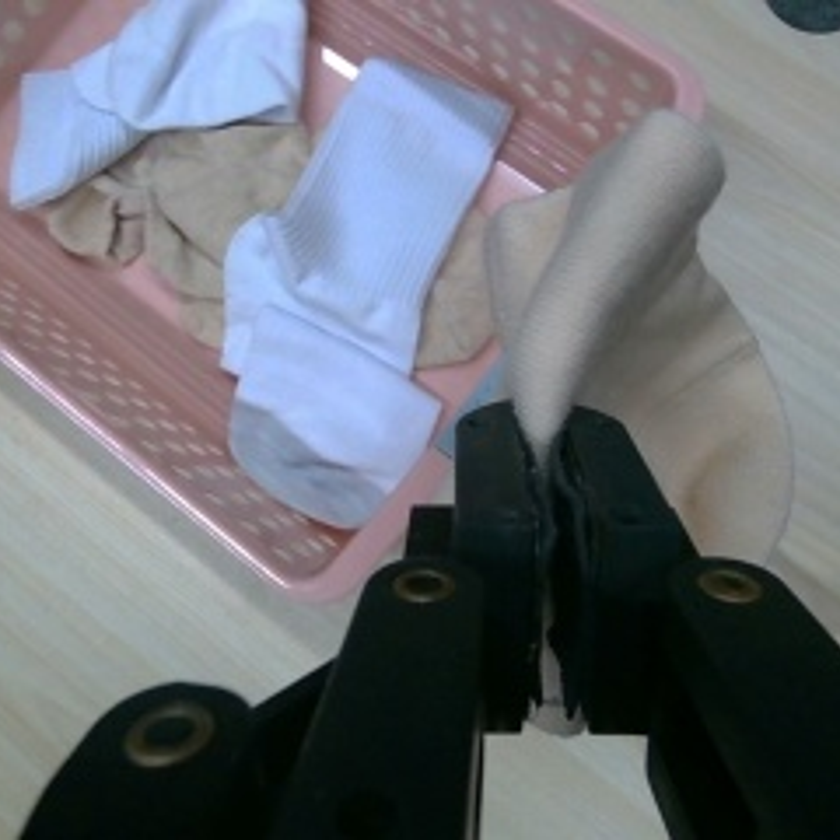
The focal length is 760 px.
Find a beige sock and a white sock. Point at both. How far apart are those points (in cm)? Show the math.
Beige sock: at (631, 344), depth ≈ 14.0 cm
White sock: at (197, 68), depth ≈ 32.4 cm
Offset in the image plane ≈ 20.0 cm
Depth offset = 32.4 - 14.0 = 18.4 cm
Distance = √(offset in the image plane² + depth offset²) = √(20.0² + 18.4²) = 27.2 cm
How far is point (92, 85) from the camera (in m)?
0.33
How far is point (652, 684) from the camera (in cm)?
7.8
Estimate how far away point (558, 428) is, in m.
0.11
